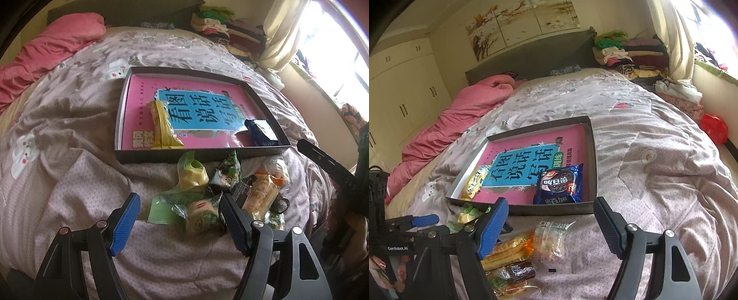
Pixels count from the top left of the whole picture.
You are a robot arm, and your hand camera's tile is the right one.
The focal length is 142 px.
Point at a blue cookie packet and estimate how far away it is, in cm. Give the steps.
Position in the image: (560, 184)
Edges: (537, 185), (582, 183)
Size in pixels = √((582 - 537)² + (185 - 183)²) = 45 px
Actual size ≈ 6.3 cm
Distance = focal length · actual size / size in pixels = 142 · 6.3 / 45 = 19.9 cm
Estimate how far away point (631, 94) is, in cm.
46.9
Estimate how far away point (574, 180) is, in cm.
19.2
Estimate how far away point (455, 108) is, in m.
0.648
